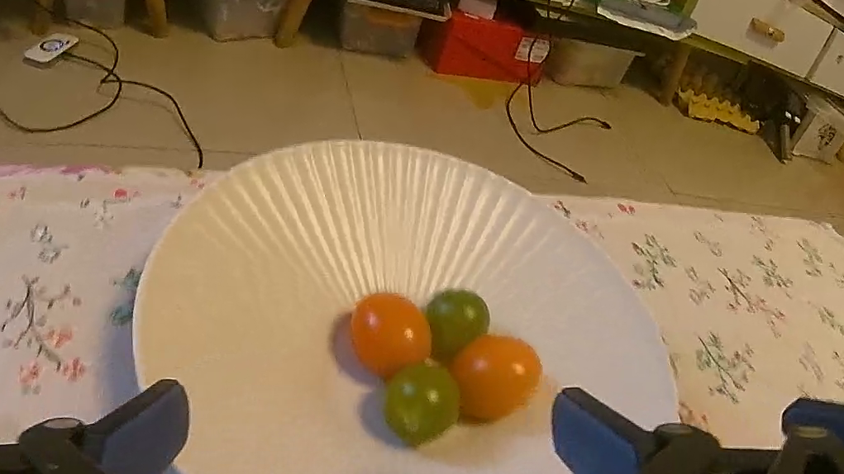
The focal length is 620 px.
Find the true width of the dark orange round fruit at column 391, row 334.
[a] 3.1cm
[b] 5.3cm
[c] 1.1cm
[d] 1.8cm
a
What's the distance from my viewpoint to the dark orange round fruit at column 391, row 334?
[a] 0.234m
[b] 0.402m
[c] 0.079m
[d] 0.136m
a
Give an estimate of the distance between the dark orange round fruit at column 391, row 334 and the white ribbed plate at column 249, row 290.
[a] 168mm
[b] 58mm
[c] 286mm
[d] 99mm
b
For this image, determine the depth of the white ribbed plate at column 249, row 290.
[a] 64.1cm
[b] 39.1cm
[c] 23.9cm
c
